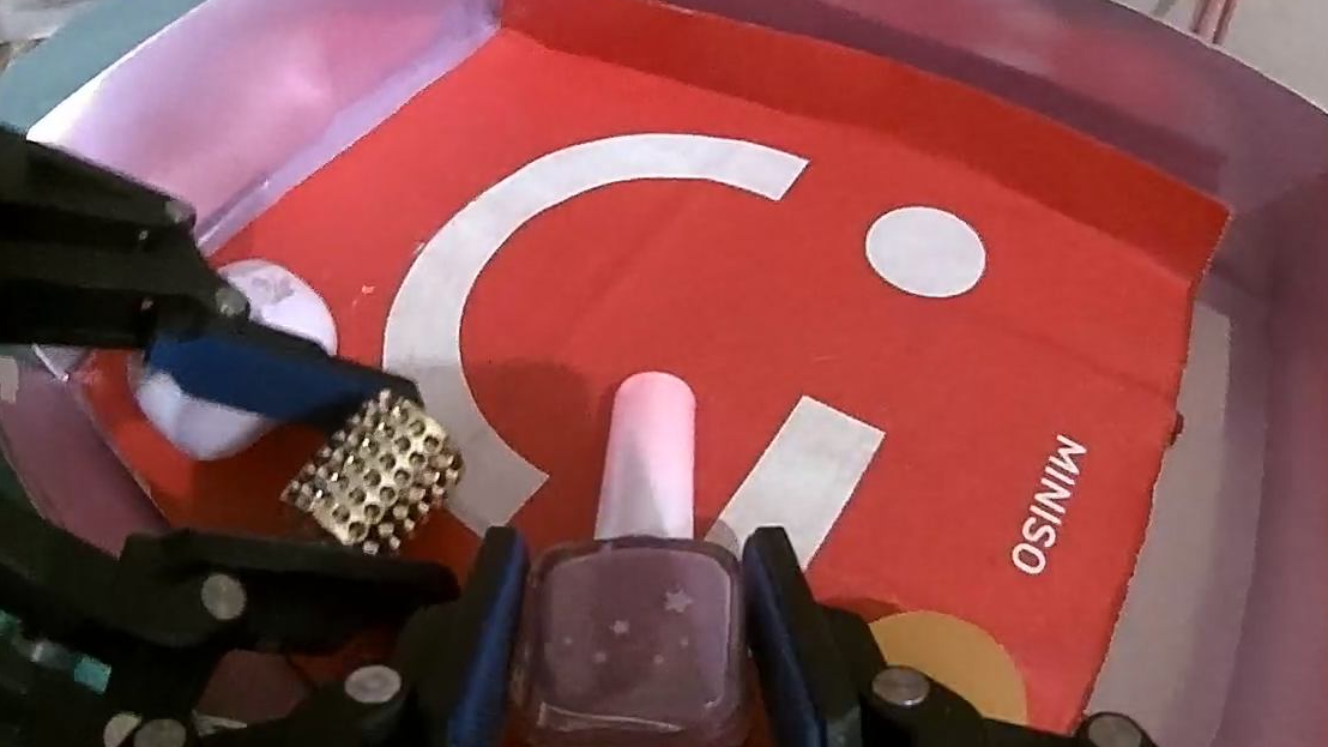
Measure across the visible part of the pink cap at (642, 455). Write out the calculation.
True span ≈ 1.6 cm
Opposite edges: (605, 455), (694, 455)
Span in pixels = 694 - 605 = 89 px
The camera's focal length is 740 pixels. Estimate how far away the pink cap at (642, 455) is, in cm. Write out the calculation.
Distance from the camera = focal length * true span / span in pixels = 740 * 1.6 / 89 = 13.3 cm
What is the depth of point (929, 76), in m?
0.18
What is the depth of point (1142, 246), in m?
0.17
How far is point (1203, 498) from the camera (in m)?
0.13
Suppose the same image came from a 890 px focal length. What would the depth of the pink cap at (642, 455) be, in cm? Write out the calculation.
Distance from the camera = focal length * true span / span in pixels = 890 * 1.6 / 89 = 16.0 cm
